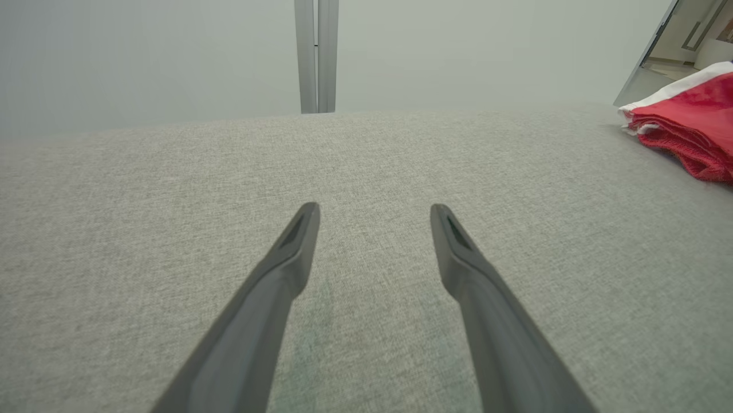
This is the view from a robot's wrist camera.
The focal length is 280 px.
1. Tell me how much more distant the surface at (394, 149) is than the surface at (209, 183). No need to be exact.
6 cm.
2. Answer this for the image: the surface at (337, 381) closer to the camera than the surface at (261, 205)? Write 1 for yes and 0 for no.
1
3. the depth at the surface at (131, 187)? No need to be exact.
17 cm.
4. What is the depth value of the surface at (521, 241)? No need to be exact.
16 cm.
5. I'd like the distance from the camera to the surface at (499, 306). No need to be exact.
6 cm.
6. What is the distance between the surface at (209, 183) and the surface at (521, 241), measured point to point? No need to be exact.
20 cm.
